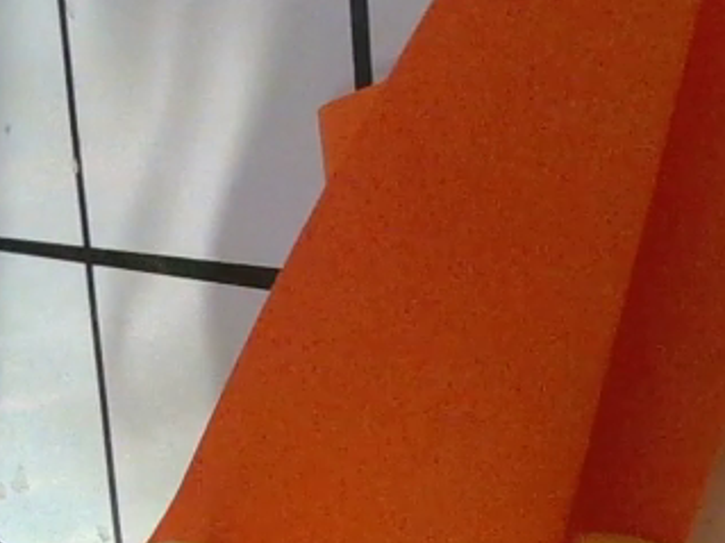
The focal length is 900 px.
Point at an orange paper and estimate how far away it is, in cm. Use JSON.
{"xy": [382, 478], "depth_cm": 8.7}
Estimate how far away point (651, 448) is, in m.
0.09
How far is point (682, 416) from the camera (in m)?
0.09
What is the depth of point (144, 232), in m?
0.18
